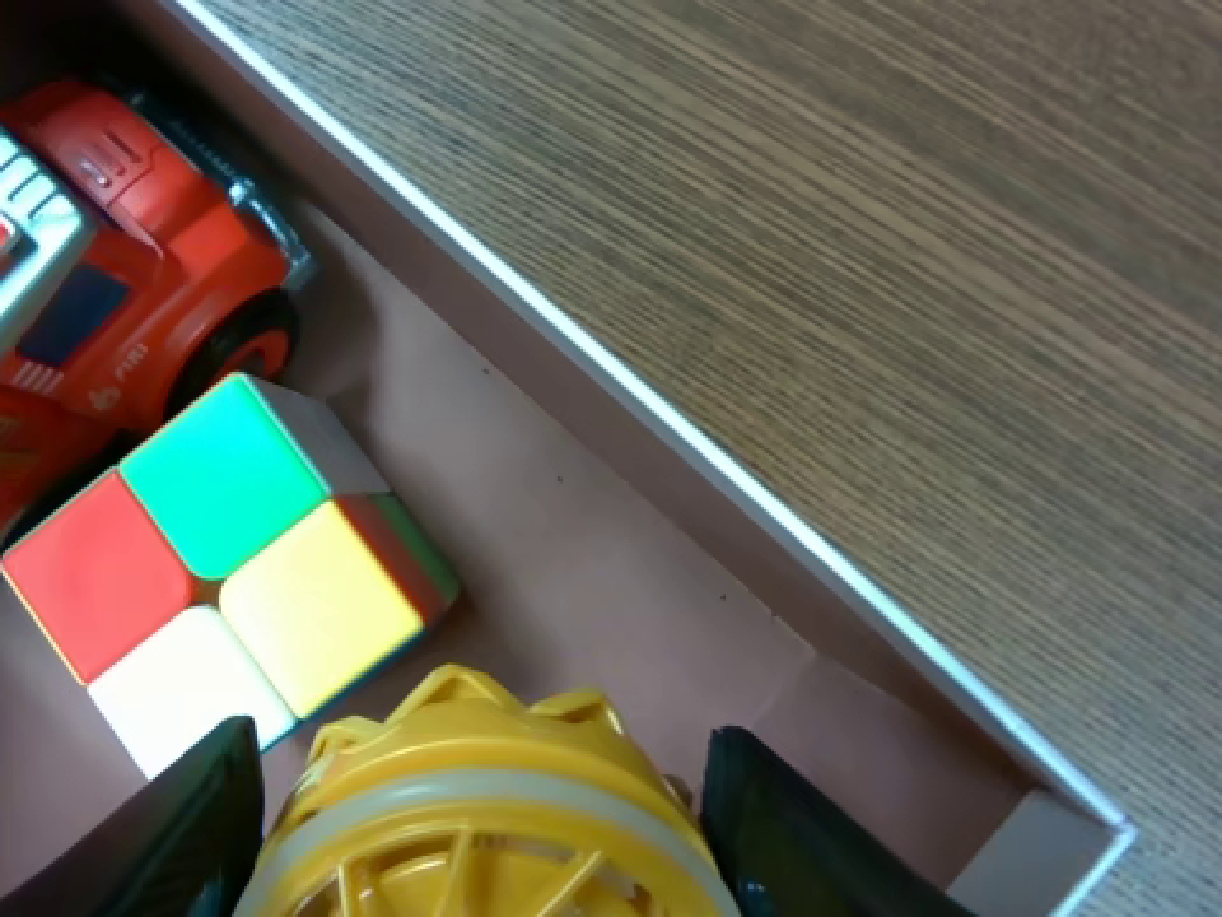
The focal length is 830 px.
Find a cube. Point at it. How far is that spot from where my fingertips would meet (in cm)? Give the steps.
Where the fingertips would meet: at (499, 759), depth ≈ 9.5 cm
Cube: at (184, 683), depth ≈ 12.4 cm
Forward = object depth - fingertip depth = 12.4 - 9.5 = 2.9 cm
Right of the fingertips ≈ -4.7 cm
Down from the fingertips ≈ -0.1 cm
Straight-line distance = √(forward² + right² + down²) = √(2.9² + (-4.7)² + (-0.1)²) = 5.5 cm
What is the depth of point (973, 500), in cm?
16.9
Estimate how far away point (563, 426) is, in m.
0.170
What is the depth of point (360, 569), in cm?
12.3
